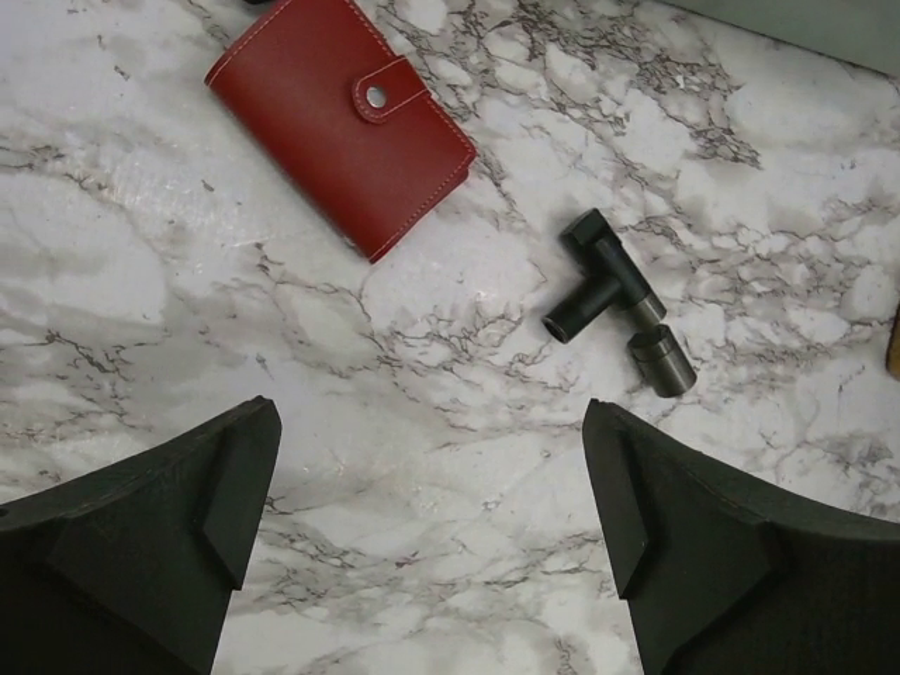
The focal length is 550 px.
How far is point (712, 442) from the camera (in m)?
0.395
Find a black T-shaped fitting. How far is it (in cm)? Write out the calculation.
Position in the image: (613, 281)
Edges: (543, 321), (632, 262)
Size in pixels = √((632 − 543)² + (321 − 262)²) = 107 px
True size ≈ 6.1 cm
Distance from the camera = focal length × true size / size in pixels = 550 × 6.1 / 107 = 31.4 cm
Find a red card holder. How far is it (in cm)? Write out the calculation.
Position in the image: (342, 111)
Edges: (286, 170), (406, 59)
Size in pixels = √((406 − 286)² + (170 − 59)²) = 163 px
True size ≈ 7.4 cm
Distance from the camera = focal length × true size / size in pixels = 550 × 7.4 / 163 = 25.0 cm
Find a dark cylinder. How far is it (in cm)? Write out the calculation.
Position in the image: (657, 355)
Edges: (644, 332), (681, 394)
Size in pixels = √((681 − 644)² + (394 − 332)²) = 72 px
True size ≈ 4.5 cm
Distance from the camera = focal length × true size / size in pixels = 550 × 4.5 / 72 = 34.4 cm
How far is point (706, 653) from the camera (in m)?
0.082
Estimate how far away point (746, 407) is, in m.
0.405
